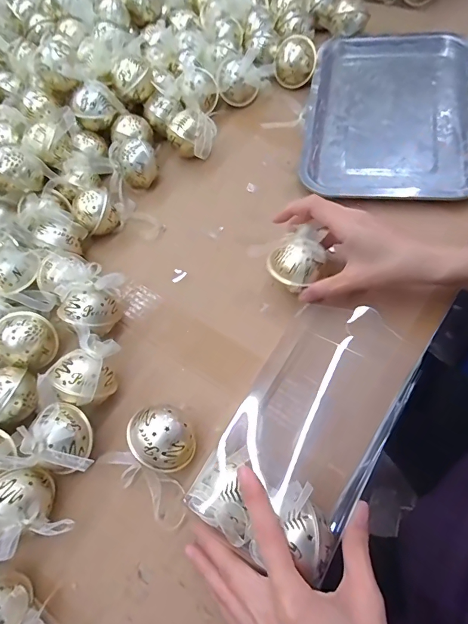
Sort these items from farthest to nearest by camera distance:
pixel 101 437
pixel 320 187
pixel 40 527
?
pixel 320 187 > pixel 101 437 > pixel 40 527

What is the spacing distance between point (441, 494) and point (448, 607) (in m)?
0.114

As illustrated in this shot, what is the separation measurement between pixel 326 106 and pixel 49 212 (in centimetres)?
38.8

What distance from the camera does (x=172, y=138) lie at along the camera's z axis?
501mm

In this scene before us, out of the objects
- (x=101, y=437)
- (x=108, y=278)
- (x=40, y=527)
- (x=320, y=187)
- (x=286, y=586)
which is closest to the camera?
(x=286, y=586)

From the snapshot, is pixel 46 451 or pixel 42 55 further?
pixel 42 55

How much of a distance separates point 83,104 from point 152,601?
545mm

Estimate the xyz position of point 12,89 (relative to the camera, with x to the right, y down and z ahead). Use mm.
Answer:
(-299, -299, 531)

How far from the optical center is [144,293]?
0.437 m

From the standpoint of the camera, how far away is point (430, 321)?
363mm

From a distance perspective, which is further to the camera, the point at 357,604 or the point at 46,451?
the point at 46,451

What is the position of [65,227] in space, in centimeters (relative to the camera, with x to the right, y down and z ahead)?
(-19.4, -9.6, 44.6)

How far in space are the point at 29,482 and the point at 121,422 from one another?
8.7cm

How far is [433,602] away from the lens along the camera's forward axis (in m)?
0.361

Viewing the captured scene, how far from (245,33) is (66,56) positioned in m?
0.279

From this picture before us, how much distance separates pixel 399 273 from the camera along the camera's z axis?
33.1cm

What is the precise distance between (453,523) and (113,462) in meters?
0.357

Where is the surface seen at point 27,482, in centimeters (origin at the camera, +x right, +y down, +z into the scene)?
(-17.0, 14.1, 31.1)

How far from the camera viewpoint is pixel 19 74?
0.543 metres

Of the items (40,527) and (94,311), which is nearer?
(40,527)

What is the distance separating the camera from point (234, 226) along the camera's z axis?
0.465 m

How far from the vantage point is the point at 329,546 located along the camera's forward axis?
25.6cm

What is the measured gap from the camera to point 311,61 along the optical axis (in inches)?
21.33
